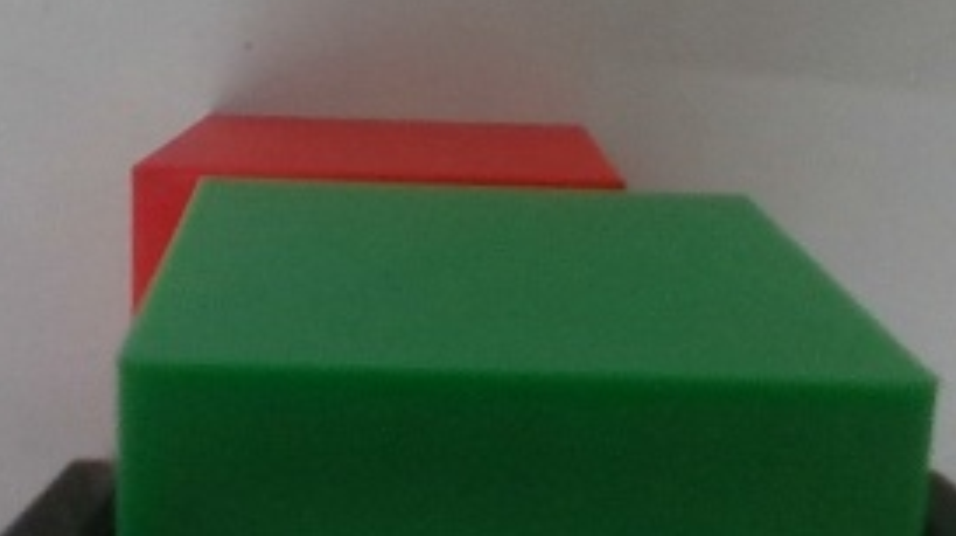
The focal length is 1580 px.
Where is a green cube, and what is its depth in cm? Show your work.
Pixel: (530, 418)
Opposite edges: (120, 486), (926, 486)
Span in the image = 926 - 120 = 806 px
Physical span: about 5.3 cm
Depth = focal length * physical span / span in the image = 1580 * 5.3 / 806 = 10.4 cm
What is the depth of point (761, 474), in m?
0.10
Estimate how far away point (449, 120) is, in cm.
21.1
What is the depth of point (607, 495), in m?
0.10
